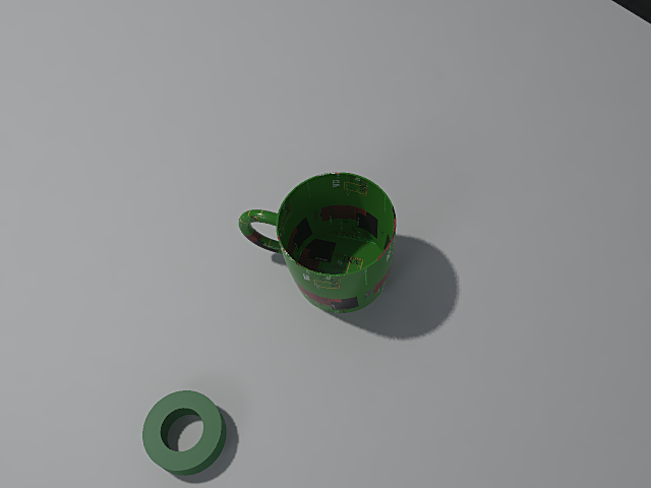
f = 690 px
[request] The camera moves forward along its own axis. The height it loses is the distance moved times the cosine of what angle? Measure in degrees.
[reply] 29°
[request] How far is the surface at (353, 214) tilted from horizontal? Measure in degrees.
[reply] 85°
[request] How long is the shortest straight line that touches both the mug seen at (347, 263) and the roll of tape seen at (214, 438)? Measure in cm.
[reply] 11 cm
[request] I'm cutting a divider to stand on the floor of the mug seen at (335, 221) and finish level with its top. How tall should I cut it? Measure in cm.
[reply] 8 cm
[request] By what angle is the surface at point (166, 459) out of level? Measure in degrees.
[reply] 0°
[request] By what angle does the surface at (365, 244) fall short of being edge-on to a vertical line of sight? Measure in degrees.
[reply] 89°
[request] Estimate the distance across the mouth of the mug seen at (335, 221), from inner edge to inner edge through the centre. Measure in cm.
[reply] 9 cm
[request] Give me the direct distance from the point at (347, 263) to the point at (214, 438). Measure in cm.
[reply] 18 cm
